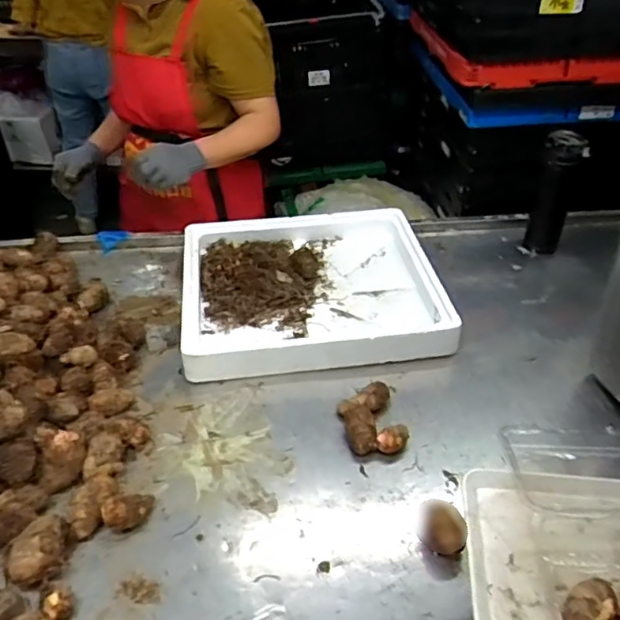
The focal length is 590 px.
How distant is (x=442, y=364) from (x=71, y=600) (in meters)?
0.607

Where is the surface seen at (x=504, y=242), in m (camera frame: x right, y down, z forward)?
(0.385, -0.135, 1.165)

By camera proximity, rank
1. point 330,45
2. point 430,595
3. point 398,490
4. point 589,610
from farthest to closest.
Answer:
point 330,45 > point 398,490 > point 430,595 > point 589,610

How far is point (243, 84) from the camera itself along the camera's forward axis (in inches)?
48.21

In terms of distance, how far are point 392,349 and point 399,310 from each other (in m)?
0.110

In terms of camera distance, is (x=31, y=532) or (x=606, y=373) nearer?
(x=31, y=532)

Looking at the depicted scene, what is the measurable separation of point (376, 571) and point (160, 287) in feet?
2.269

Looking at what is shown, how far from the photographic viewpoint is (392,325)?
98.0 cm

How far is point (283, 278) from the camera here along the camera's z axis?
1067 mm

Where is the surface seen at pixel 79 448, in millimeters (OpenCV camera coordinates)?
(-301, 180, 778)

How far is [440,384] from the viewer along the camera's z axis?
3.016 feet

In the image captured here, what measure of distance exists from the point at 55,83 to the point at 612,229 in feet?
7.887

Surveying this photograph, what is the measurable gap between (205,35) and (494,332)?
2.637 ft

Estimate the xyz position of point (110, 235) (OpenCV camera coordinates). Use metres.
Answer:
(-0.424, -0.158, 1.255)

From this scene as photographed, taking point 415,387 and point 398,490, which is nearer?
point 398,490

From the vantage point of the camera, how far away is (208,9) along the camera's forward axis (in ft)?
3.766

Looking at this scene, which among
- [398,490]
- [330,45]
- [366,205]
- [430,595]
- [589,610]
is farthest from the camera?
[330,45]

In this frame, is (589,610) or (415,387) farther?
(415,387)

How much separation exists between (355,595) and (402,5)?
4.810 feet

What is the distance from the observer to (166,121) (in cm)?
129.5

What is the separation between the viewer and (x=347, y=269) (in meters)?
1.128

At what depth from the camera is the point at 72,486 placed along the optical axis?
2.579ft

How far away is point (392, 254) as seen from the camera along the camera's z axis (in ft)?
3.799
